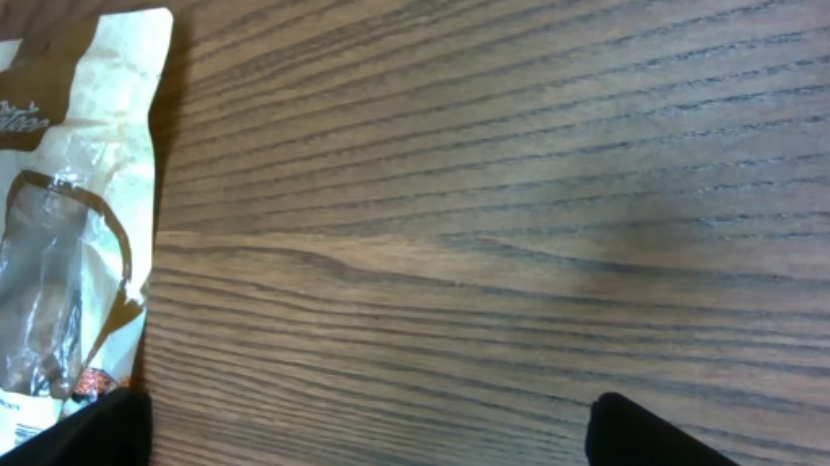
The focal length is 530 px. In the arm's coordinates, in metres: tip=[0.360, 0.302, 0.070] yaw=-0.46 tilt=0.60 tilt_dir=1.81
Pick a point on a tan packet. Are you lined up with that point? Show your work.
Tan packet: pixel (43, 307)
Going straight down, the gripper lands at: (472, 339)
Offset right in the image ≈ -0.173 m
Offset up in the image ≈ 0.002 m
Image right, in the arm's axes = (cos(yaw), sin(yaw)) = (cos(-0.46), sin(-0.46)) = (0.896, -0.444)
Image up, in the arm's axes = (-sin(yaw), cos(yaw)) = (0.444, 0.896)
Move = offset right * image right + offset up * image up = -0.173 * (0.896, -0.444) + 0.002 * (0.444, 0.896) = (-0.154, 0.079) m
Goal = tip + move = (0.360, 0.302) + (-0.154, 0.079) = (0.206, 0.381) m
Distance to move = sqrt((-0.154)^2 + 0.079^2) = 0.173 m
Lined up (within 0.02 m)? 0.173 >= 0.02, so no
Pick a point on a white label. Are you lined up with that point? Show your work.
White label: pixel (13, 414)
Going straight down, the gripper lands at: (472, 339)
Offset right in the image ≈ -0.177 m
Offset up in the image ≈ -0.040 m
Image right, in the arm's axes = (cos(yaw), sin(yaw)) = (cos(-0.46), sin(-0.46)) = (0.896, -0.444)
Image up, in the arm's axes = (-sin(yaw), cos(yaw)) = (0.444, 0.896)
Move = offset right * image right + offset up * image up = -0.177 * (0.896, -0.444) + (-0.040) * (0.444, 0.896) = (-0.176, 0.043) m
Goal = tip + move = (0.360, 0.302) + (-0.176, 0.043) = (0.184, 0.345) m
Distance to move = sqrt((-0.176)^2 + 0.043^2) = 0.181 m
Lined up (within 0.02 m)? 0.181 >= 0.02, so no
